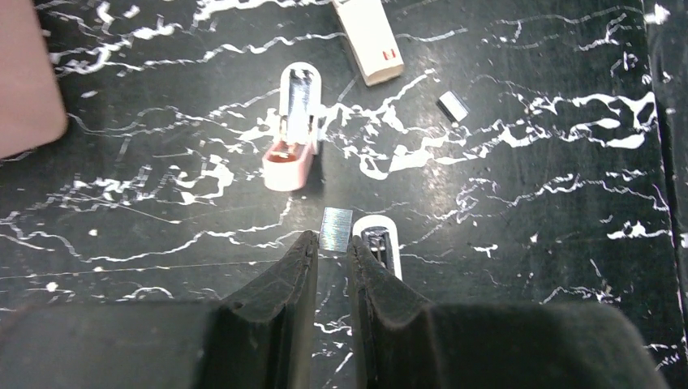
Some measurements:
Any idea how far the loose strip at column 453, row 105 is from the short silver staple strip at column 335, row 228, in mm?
Looks like 154 millimeters.
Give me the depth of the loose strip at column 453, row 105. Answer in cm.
The loose strip at column 453, row 105 sits about 25.1 centimeters away.
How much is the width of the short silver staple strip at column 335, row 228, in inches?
It measures about 0.5 inches.
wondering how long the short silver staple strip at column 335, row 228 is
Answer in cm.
Roughly 1.9 centimeters.
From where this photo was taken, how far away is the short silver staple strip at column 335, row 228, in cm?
Approximately 14.9 centimeters.
